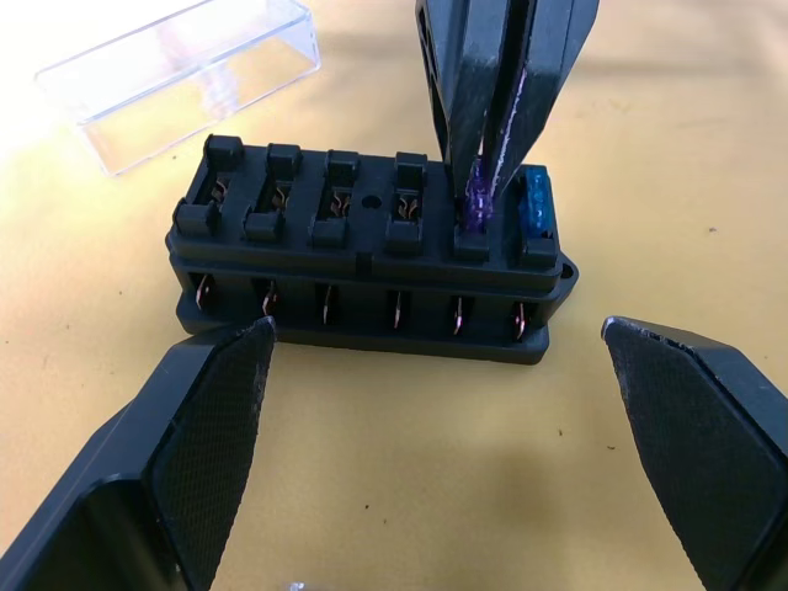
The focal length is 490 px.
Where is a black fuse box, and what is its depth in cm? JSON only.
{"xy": [342, 245], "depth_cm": 11.4}
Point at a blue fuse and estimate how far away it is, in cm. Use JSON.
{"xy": [534, 208], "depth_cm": 11.5}
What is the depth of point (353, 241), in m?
0.116
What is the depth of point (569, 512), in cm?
10.8
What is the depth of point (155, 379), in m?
0.068
